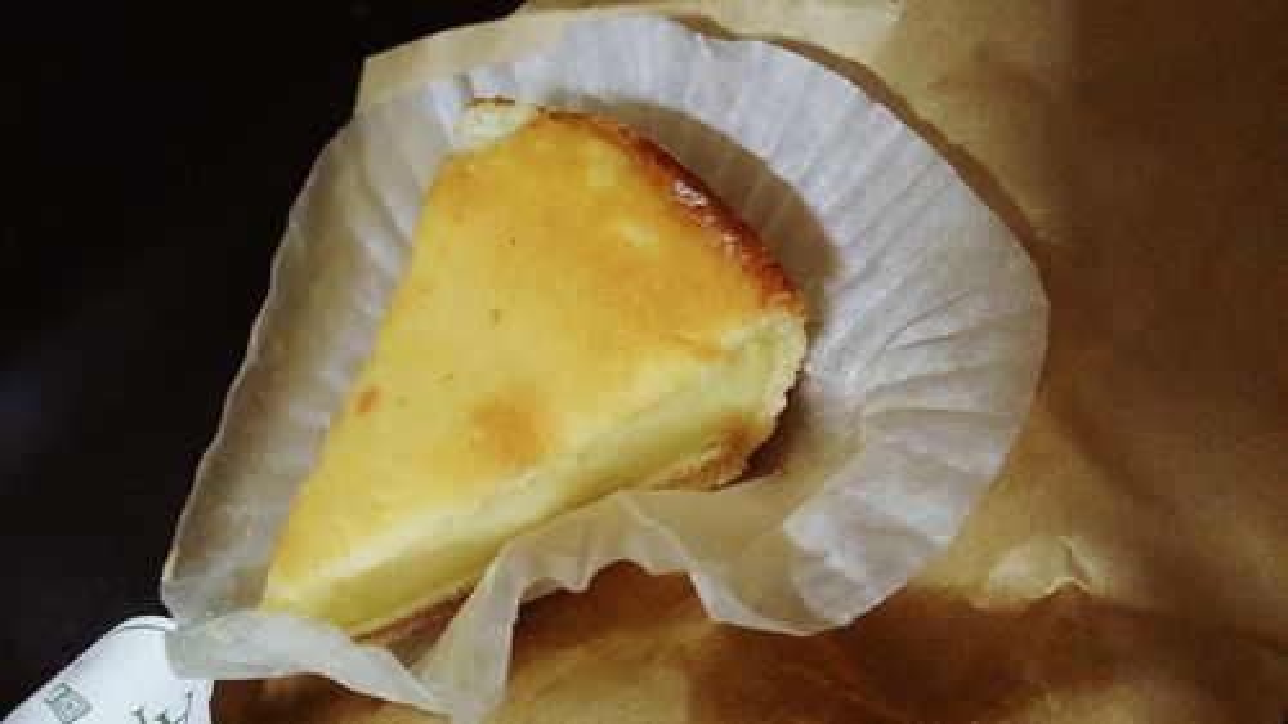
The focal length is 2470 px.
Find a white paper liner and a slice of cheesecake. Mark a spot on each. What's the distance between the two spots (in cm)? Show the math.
White paper liner: pixel (835, 436), depth ≈ 46.8 cm
Slice of cheesecake: pixel (539, 364), depth ≈ 45.8 cm
Difference in the image plane ≈ 5.7 cm
Depth difference = 46.8 − 45.8 = 1.0 cm
Distance = √(difference in the image plane² + depth difference²) = √(5.7² + 1.0²) = 5.8 cm
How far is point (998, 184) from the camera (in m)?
0.467
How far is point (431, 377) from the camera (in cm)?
46.2
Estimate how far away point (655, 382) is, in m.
0.456
